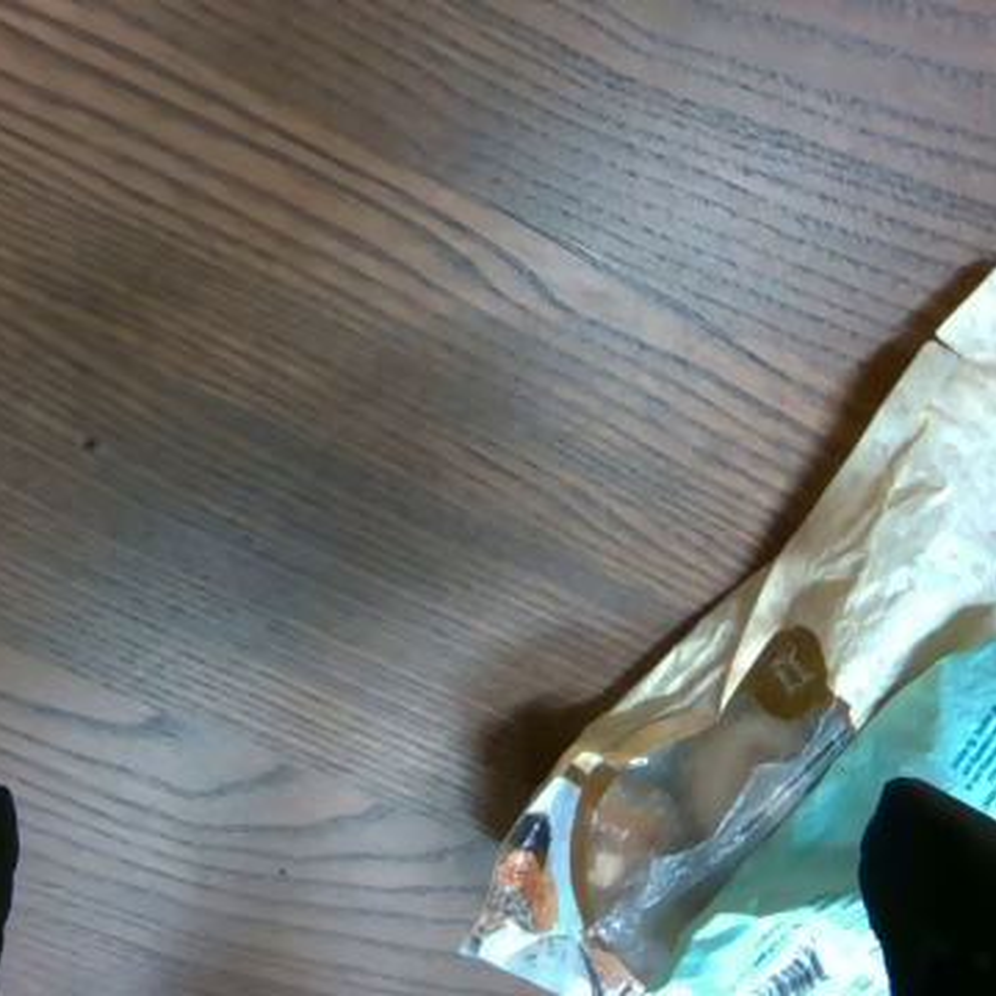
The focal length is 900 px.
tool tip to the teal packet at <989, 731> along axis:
3.4 inches
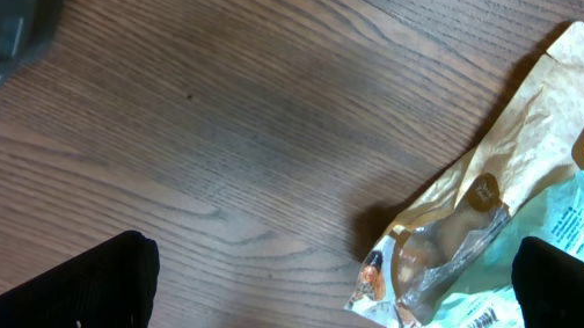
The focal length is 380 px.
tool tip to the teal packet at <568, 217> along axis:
3.3 inches
